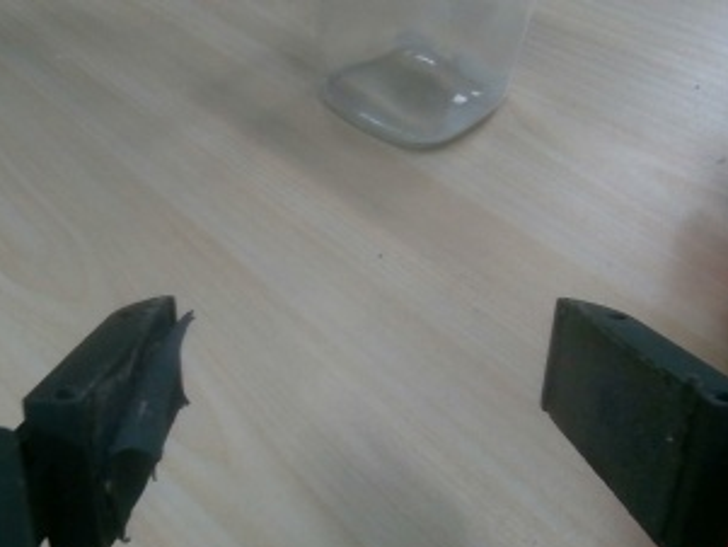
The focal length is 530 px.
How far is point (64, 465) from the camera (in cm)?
6.5
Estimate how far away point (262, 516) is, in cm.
13.6
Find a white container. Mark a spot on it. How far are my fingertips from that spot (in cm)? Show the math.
Where the fingertips would meet: pixel (355, 321), depth: about 11.2 cm
White container: pixel (419, 54), depth: about 25.9 cm
Ahead = object depth - fingertip depth = 25.9 - 11.2 = 14.7 cm
Right of the fingertips: about 4.4 cm
Down from the fingertips: about -12.3 cm
Distance = sqrt(ahead^2 + right^2 + down^2) = sqrt(14.7^2 + 4.4^2 + (-12.3)^2) = 19.7 cm
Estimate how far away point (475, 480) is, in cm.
14.0
